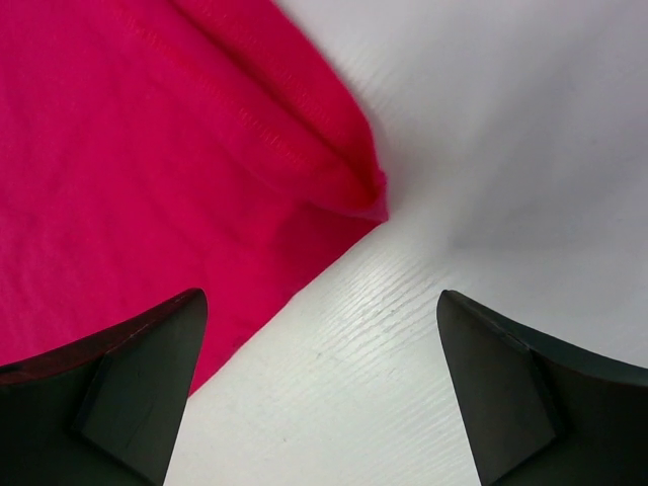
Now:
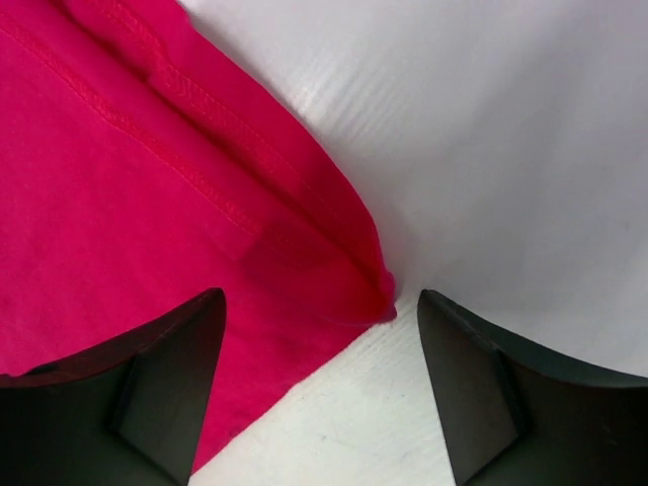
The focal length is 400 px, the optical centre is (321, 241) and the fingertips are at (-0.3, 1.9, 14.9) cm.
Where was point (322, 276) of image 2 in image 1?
[325, 184]
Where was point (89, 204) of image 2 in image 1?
[114, 118]
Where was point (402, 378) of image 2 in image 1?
[396, 292]
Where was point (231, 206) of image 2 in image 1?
[243, 114]
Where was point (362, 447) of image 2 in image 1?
[356, 364]
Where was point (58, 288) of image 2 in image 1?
[81, 203]
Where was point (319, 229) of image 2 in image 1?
[322, 139]
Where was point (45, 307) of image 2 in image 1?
[68, 223]
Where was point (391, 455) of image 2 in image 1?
[383, 372]
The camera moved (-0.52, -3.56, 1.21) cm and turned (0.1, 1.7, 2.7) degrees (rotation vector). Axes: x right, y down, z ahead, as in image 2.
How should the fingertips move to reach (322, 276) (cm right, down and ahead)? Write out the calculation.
Match in image 1: (325, 184)
Lens distortion: small
Corrected for the turn = (325, 184) rotated by (-0.1, -1.7, -2.7) degrees = (310, 185)
Parallax in y = 185 - 276 = -91 px
Pixels from centre = 185 - 241 = -56 px
Depth = (focal length * move down - pixels from centre * move ahead) / parallax = (400 * (-3.56) - (-56) * 1.21) / (-91) = (-1424 - (-67.76)) / (-91) = -1356.24 / (-91) = 14.9 cm
Right of the camera = (x - centre x) * depth / focal length = (322 - 321) * 14.9 / 400 = 0.0 cm
Down from the camera = (y - centre y) * depth / focal length = (276 - 241) * 14.9 / 400 = 1.3 cm
Offset = (right, down, depth) - fingertips = (0.0, 1.3, 14.9) - (-0.3, 1.9, 14.9) = (0.3, -0.6, 0.0) cm
Between the fingers? yes
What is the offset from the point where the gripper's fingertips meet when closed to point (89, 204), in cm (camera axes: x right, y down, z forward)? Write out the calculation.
Match in image 1: (114, 118)
Lens distortion: small
Corrected for the turn = (114, 118) rotated by (-0.1, -1.7, -2.7) degrees = (93, 127)
Parallax in y = 127 - 204 = -77 px
Pixels from centre = 127 - 241 = -114 px
Depth = (focal length * move down - pixels from centre * move ahead) / parallax = (400 * (-3.56) - (-114) * 1.21) / (-77) = (-1424 - (-137.94)) / (-77) = -1286.06 / (-77) = 16.7 cm
Right of the camera ≈ -9.9 cm
Down from the camera ≈ -1.6 cm
Offset = (right, down, depth) - fingertips = (-9.9, -1.6, 16.7) - (-0.3, 1.9, 14.9) = (-9.6, -3.5, 1.8) cm
Between the fingers? no
